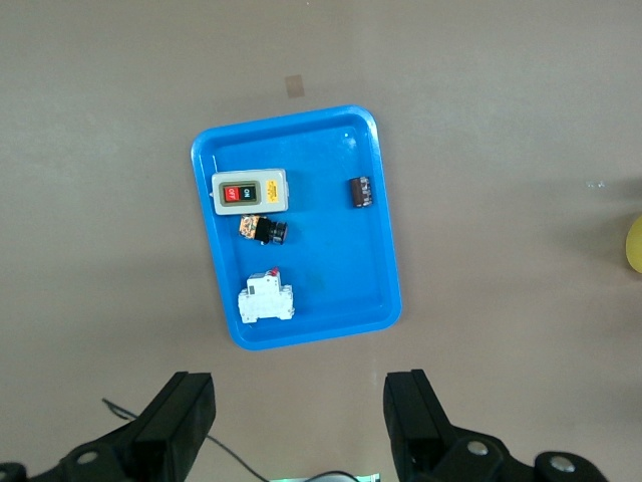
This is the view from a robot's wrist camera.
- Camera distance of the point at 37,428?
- It's roughly 642 mm from the lens.
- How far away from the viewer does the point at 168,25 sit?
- About 540 mm from the camera.
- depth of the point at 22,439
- The depth is 645 mm.
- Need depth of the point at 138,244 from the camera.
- It's 593 mm away.
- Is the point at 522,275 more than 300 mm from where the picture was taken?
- yes
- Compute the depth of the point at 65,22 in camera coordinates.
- Approximately 537 mm.
